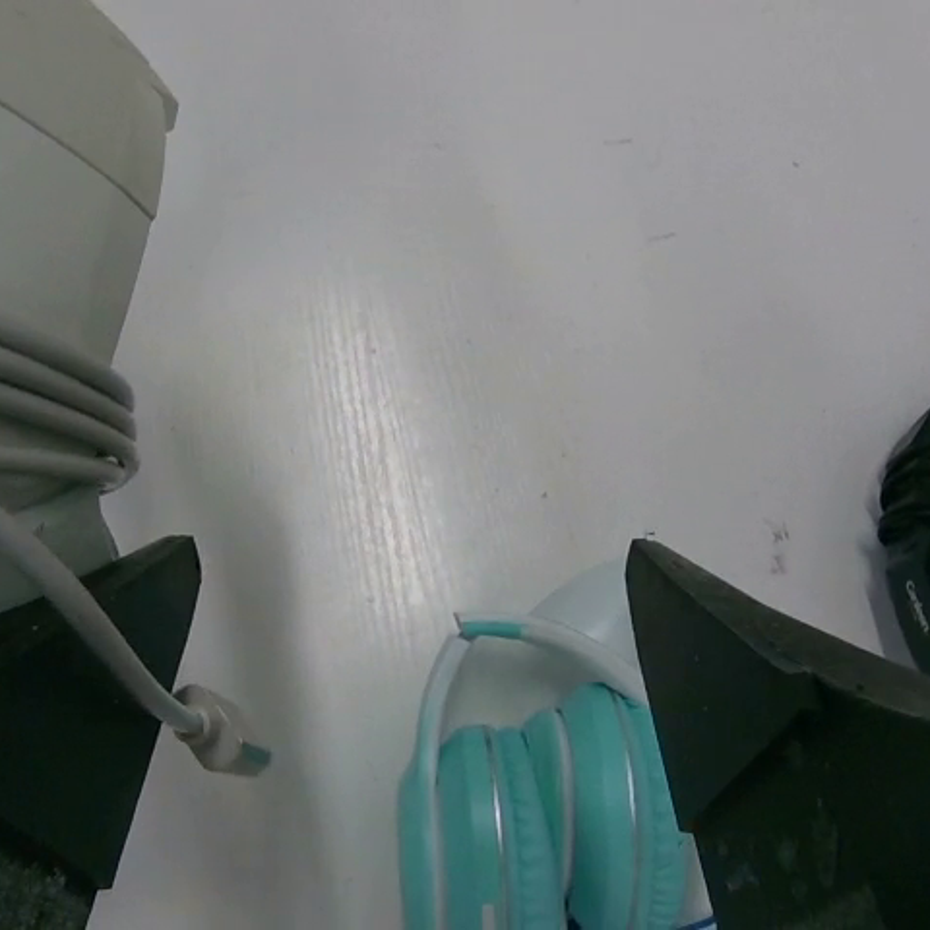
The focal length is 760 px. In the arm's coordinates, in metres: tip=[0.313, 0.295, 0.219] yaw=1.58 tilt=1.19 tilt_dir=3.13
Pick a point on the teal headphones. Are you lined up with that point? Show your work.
Teal headphones: pixel (539, 824)
Going straight down, the gripper lands at: (399, 645)
Offset right in the image ≈ 0.048 m
Offset up in the image ≈ -0.064 m
Image right, in the arm's axes = (cos(yaw), sin(yaw)) = (cos(1.58), sin(1.58)) = (-0.009, 1.000)
Image up, in the arm's axes = (-sin(yaw), cos(yaw)) = (-1.000, -0.009)
Move = offset right * image right + offset up * image up = 0.048 * (-0.009, 1.000) + (-0.064) * (-1.000, -0.009) = (0.064, 0.049) m
Goal = tip + move = (0.313, 0.295) + (0.064, 0.049) = (0.377, 0.344) m
Length of the move = sqrt(0.064^2 + 0.049^2) = 0.081 m
Lined up (within 0.02 m)? 0.081 >= 0.02, so no
